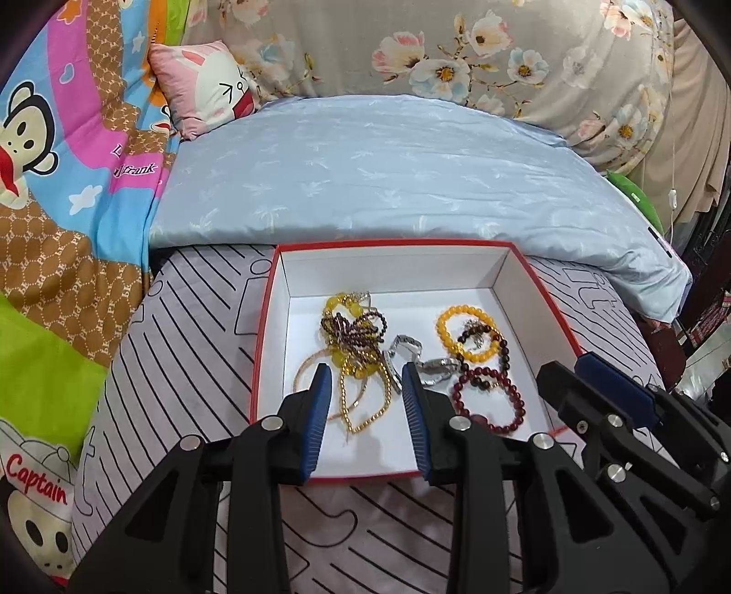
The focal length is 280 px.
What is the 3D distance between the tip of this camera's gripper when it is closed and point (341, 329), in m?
0.111

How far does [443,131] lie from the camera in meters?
0.639

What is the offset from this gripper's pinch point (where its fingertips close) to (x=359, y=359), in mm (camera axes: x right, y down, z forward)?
(-4, 16, 94)

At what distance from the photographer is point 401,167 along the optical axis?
430 mm

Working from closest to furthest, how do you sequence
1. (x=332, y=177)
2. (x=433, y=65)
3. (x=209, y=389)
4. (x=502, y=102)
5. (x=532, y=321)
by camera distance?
(x=209, y=389)
(x=532, y=321)
(x=332, y=177)
(x=433, y=65)
(x=502, y=102)

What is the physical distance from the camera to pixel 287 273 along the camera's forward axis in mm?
253

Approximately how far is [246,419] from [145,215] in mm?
327

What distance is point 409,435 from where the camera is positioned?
189mm

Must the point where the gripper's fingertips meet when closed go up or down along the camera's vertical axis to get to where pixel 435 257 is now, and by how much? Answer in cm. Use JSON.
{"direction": "up", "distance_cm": 7.2}

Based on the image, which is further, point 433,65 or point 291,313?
point 433,65

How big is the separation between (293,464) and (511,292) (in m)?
0.265

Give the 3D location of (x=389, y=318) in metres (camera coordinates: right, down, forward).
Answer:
(0.022, 0.021, 0.264)

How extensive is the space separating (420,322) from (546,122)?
1108 mm

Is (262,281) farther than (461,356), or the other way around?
(262,281)

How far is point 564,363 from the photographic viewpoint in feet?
0.599

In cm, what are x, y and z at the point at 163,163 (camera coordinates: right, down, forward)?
(-39.0, -25.7, 39.3)

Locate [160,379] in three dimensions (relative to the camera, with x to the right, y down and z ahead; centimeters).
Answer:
(-18.8, 7.5, 19.9)

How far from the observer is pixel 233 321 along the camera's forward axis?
0.251 metres

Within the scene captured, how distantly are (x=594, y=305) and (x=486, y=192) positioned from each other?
0.241 m

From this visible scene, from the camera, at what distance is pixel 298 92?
0.807 metres

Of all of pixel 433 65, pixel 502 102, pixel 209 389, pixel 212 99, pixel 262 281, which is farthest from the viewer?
pixel 502 102

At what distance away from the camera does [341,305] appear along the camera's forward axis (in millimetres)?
271

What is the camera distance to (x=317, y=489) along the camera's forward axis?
0.159m

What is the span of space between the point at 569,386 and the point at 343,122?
2.427ft

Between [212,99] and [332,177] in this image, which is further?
[212,99]

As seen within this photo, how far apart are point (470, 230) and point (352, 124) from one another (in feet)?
1.585

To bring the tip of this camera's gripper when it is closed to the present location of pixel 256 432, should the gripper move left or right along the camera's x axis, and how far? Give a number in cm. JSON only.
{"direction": "left", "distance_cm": 3.2}
